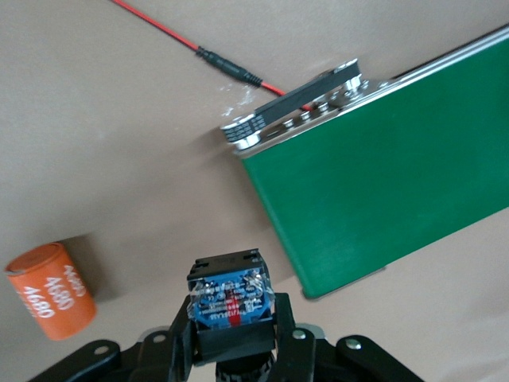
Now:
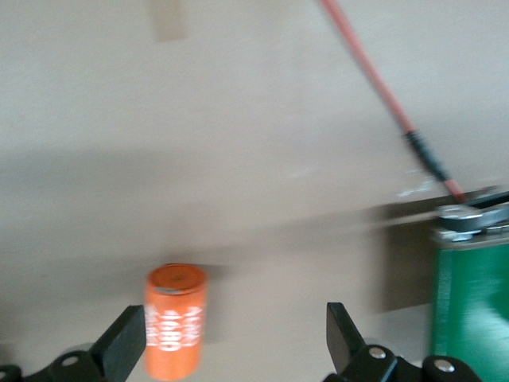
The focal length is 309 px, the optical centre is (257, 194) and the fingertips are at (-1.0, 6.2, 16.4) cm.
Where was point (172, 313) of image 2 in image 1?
[29, 289]
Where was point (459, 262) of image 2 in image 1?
[260, 165]
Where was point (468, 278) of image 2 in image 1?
[278, 177]
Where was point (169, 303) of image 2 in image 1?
[23, 281]
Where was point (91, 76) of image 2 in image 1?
out of view
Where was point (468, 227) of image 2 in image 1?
[245, 131]
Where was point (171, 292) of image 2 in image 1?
[19, 272]
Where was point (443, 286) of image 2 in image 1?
[261, 193]
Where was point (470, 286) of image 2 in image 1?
[285, 183]
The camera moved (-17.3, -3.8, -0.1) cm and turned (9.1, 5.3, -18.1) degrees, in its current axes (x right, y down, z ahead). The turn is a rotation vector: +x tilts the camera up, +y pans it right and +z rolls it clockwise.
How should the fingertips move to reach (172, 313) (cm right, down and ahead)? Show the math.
In image 1: (29, 289)
Lens distortion: small
Corrected for the turn = (29, 289) rotated by (-9.1, -5.3, 18.1) degrees = (-60, 263)
Disparity in x = -60 - 172 = -232 px
Pixels from centre = -60 - 257 = -317 px
Depth = (focal length · move right - pixels from centre · move ahead) / disparity = (309 · (-17.3) - (-317) · (-0.1)) / (-232) = (-5345.7 - 31.7) / (-232) = -5377.4 / (-232) = 23.2 cm
Right of the camera = (x - centre x) · depth / focal length = (172 - 257) · 23.2 / 309 = -6.4 cm
Down from the camera = (y - centre y) · depth / focal length = (313 - 194) · 23.2 / 309 = 8.9 cm
Offset = (right, down, depth) - fingertips = (-6.4, 8.9, 23.2) - (-1.0, 6.2, 16.4) = (-5.4, 2.7, 6.8) cm
Between the fingers? no
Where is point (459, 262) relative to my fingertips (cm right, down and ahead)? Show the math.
In image 1: (260, 165)
Lens distortion: small
Corrected for the turn = (260, 165) rotated by (-9.1, -5.3, 18.1) degrees = (233, 211)
Disparity in x = 233 - 459 = -226 px
Pixels from centre = 233 - 257 = -24 px
Depth = (focal length · move right - pixels from centre · move ahead) / disparity = (309 · (-17.3) - (-24) · (-0.1)) / (-226) = (-5345.7 - 2.4) / (-226) = -5348.1 / (-226) = 23.7 cm
Right of the camera ≈ 15.7 cm
Down from the camera ≈ 5.3 cm
Offset = (right, down, depth) - fingertips = (15.7, 5.3, 23.7) - (-1.0, 6.2, 16.4) = (16.7, -0.9, 7.3) cm
Between the fingers? no
